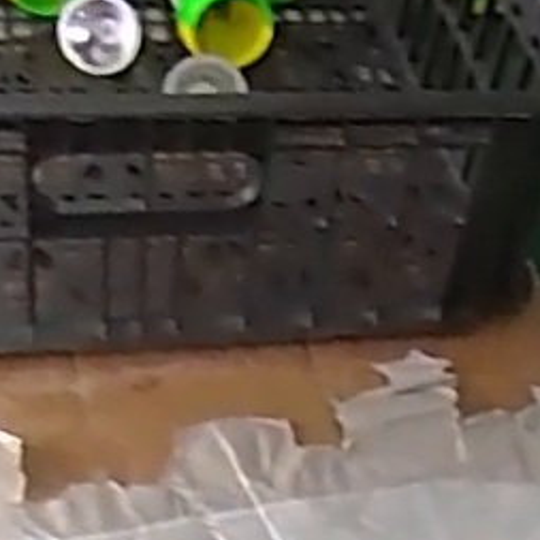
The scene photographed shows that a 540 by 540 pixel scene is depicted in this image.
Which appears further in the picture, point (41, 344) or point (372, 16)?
point (372, 16)

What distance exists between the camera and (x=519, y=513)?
0.505 m

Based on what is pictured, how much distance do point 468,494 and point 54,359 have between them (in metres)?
0.185

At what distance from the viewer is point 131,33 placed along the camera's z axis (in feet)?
2.184

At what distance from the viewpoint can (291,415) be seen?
1.746 feet

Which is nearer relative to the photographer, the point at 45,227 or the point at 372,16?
the point at 45,227

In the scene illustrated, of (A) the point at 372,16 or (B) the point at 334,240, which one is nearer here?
(B) the point at 334,240

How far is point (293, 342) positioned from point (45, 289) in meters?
0.116

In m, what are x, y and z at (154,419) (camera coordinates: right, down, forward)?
(-0.049, 0.064, 0.527)

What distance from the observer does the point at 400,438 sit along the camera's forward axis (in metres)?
0.525

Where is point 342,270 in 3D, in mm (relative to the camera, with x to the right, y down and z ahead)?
(35, 0, 599)

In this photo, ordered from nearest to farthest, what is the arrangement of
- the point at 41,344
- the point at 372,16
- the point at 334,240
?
the point at 41,344 < the point at 334,240 < the point at 372,16

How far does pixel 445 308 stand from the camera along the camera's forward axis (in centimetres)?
57.4

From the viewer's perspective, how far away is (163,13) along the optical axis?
704mm

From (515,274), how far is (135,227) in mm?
180

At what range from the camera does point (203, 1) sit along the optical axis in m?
0.652

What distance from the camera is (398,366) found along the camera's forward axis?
0.554 m

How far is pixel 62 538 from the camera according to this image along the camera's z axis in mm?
469

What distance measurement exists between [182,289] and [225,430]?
75 mm

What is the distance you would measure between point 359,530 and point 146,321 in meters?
0.134

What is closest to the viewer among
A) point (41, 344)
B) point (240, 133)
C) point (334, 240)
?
point (240, 133)

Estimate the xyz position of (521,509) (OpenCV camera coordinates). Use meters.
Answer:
(0.105, 0.100, 0.506)

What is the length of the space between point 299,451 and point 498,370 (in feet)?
0.345
